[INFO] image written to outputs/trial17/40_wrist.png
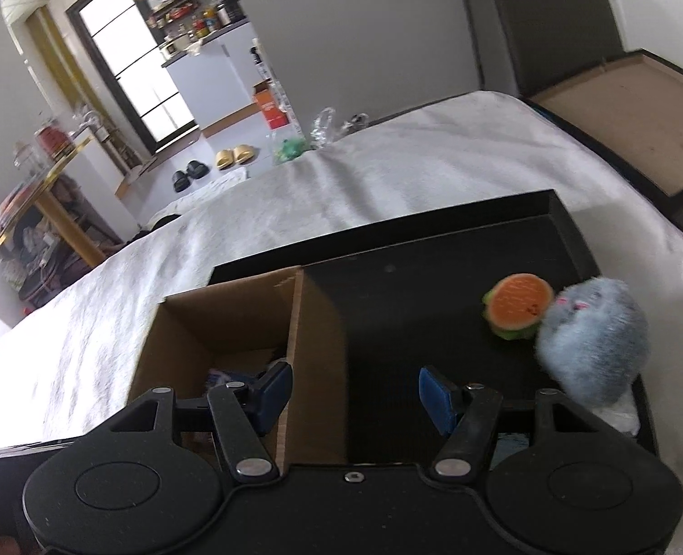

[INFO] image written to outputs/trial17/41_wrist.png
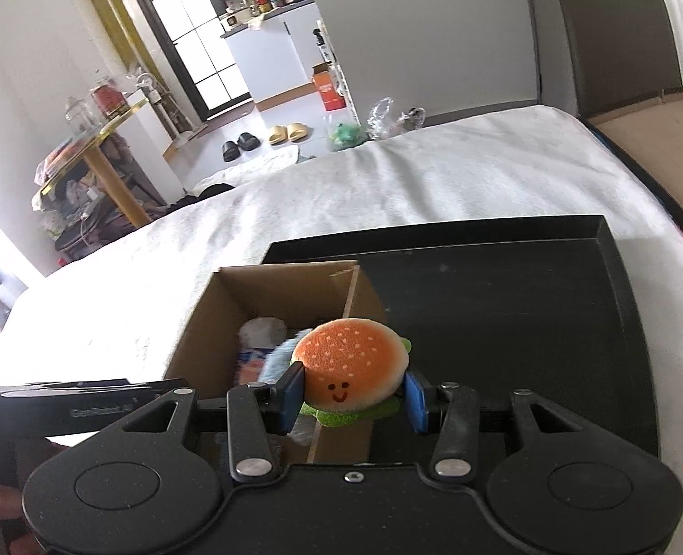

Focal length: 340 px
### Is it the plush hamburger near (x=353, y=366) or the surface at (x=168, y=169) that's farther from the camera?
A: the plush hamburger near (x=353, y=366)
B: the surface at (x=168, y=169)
B

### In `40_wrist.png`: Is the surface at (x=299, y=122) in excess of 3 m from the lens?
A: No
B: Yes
A

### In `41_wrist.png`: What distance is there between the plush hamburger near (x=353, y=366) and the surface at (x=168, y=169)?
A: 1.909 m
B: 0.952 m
A

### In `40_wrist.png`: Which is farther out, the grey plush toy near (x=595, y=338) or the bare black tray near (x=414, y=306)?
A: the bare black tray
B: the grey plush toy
A

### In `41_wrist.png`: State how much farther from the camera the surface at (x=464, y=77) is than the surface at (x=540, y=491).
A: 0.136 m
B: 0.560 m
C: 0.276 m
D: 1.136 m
D

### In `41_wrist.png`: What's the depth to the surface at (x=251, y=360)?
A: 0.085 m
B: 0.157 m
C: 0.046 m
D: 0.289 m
D

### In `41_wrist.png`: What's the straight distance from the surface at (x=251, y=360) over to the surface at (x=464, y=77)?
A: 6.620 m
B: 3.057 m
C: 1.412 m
C

